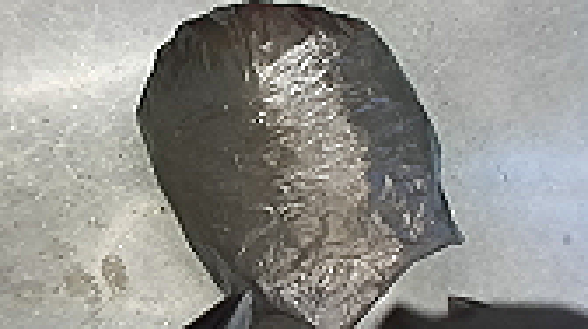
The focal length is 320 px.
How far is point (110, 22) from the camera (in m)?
0.416
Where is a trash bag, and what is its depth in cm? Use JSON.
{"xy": [281, 159], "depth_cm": 26.8}
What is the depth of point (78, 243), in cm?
39.3
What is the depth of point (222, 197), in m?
0.275
